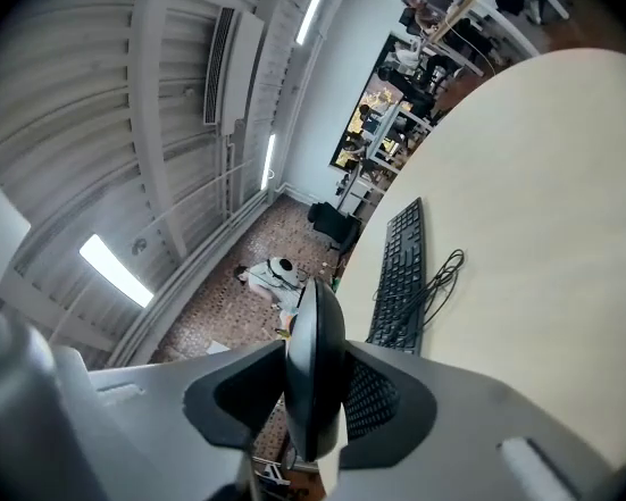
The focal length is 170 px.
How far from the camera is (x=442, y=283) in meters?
0.218

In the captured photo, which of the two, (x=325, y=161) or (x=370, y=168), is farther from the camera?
(x=325, y=161)

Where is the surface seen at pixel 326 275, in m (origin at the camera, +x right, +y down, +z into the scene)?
(0.305, 0.559, 3.788)

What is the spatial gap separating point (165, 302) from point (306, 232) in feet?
11.129

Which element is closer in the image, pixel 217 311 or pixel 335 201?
pixel 217 311

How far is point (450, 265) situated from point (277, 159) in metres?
4.384

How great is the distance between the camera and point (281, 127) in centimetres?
336.3

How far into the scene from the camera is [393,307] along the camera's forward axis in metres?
0.290

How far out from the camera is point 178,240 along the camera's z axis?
2.116 metres

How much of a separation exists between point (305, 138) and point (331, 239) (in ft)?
8.973

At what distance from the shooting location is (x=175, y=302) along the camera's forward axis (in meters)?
2.279

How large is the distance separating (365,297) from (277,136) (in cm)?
419.8

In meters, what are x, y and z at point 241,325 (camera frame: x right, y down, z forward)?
(-1.173, 1.221, 2.537)

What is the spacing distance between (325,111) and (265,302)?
437.6 cm

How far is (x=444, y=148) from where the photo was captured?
1.182 feet

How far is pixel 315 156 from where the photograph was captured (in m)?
4.226

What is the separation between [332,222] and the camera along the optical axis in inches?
108.30

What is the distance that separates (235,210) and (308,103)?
3.023 m

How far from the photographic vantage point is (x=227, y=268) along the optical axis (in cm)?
309.0

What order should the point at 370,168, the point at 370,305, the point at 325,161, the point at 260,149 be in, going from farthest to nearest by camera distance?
the point at 325,161, the point at 260,149, the point at 370,168, the point at 370,305

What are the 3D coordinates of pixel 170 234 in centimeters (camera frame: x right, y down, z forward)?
(-191.3, -23.0, 192.4)

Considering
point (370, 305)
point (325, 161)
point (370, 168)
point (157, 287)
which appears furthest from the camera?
point (325, 161)
